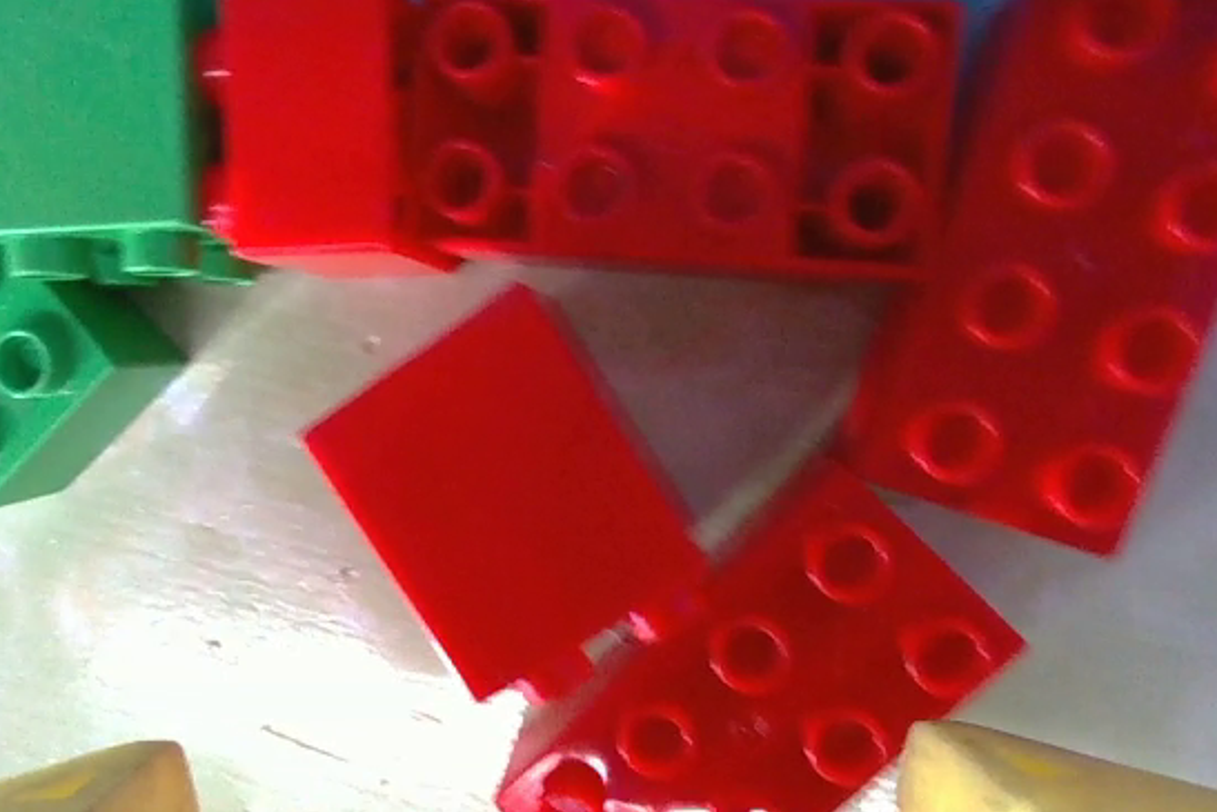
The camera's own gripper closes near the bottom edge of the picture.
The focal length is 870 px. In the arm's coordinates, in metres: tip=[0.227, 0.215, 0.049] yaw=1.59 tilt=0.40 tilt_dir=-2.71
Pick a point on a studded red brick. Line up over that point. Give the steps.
Studded red brick: at (768, 724)
Going straight down, the gripper lands at: (569, 705)
Error right in the picture ~ 0.025 m
Error up in the picture ~ 0.000 m
Picture right, in the arm's axes = (cos(yaw), sin(yaw)) = (cos(1.59), sin(1.59)) = (-0.019, 1.000)
Picture up, in the arm's axes = (-sin(yaw), cos(yaw)) = (-1.000, -0.019)
Move = error right * picture right + error up * picture up = 0.025 * (-0.019, 1.000) + 0.000 * (-1.000, -0.019) = (0.000, 0.025) m
Target = tip + move = (0.227, 0.215) + (0.000, 0.025) = (0.227, 0.240) m
Length of the move = sqrt(0.000**2 + 0.025**2) = 0.025 m
Lined up before the move (within 0.02 m)? 0.025 >= 0.02, so no
